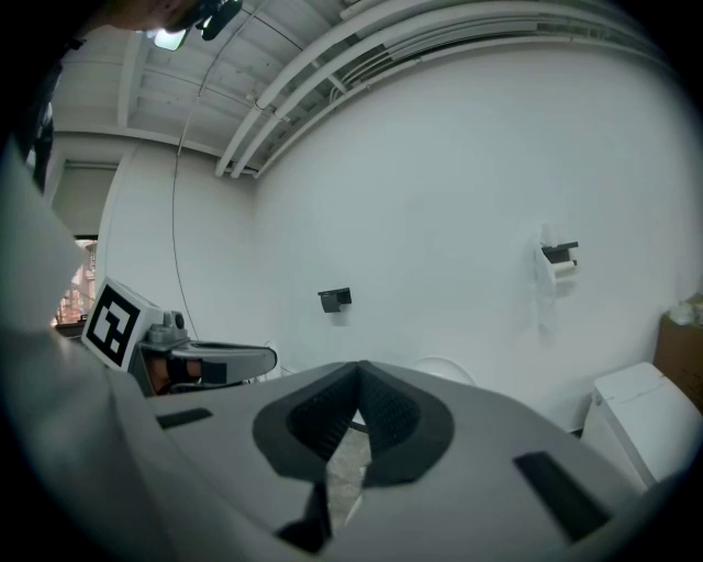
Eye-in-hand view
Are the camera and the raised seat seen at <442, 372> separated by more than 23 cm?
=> Yes
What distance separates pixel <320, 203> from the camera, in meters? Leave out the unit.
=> 1.127
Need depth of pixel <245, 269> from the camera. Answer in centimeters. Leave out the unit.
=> 156.4
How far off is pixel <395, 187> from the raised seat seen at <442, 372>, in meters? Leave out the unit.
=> 0.887
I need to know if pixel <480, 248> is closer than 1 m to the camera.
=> Yes
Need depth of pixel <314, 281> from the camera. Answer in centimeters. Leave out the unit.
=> 118.5
